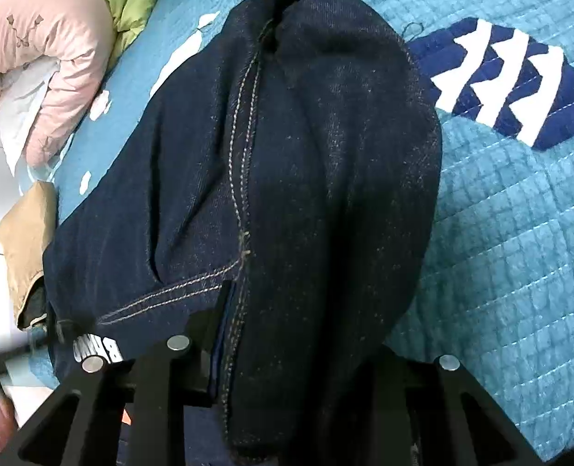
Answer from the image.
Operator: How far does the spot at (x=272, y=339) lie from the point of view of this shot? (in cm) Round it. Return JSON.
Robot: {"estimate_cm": 7}
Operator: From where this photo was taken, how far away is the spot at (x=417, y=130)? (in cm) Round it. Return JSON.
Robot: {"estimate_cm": 9}
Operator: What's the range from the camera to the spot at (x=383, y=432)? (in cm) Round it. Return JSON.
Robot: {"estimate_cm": 5}
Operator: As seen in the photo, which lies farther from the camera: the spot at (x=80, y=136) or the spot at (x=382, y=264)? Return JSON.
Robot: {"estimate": "spot at (x=80, y=136)"}
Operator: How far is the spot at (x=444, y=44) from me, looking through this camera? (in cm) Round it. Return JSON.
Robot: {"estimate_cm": 10}
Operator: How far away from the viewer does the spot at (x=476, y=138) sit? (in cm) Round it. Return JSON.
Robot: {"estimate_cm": 9}
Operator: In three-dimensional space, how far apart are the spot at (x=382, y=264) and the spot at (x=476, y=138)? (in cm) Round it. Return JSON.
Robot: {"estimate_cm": 7}
